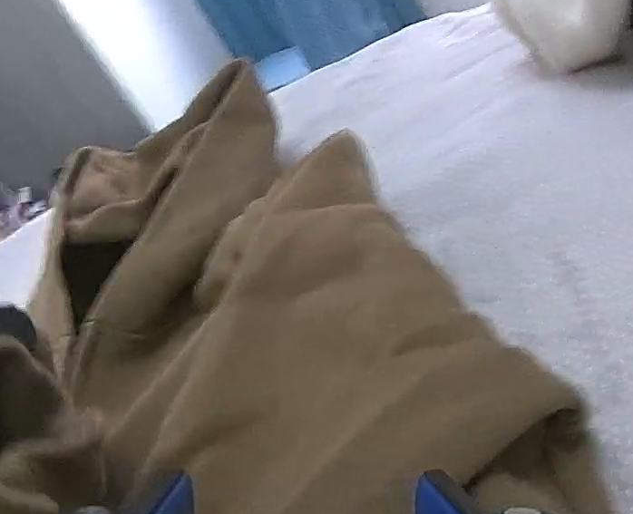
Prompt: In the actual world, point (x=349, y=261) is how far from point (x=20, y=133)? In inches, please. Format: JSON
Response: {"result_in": 60.4}

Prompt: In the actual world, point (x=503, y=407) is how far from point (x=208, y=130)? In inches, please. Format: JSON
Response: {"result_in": 15.6}

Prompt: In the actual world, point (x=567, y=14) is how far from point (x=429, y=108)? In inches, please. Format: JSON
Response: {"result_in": 7.2}

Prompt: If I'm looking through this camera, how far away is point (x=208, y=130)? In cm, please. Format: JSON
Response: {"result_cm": 55.1}

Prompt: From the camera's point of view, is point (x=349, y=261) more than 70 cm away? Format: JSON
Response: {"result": false}

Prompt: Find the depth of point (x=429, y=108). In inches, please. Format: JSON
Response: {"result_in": 22.4}

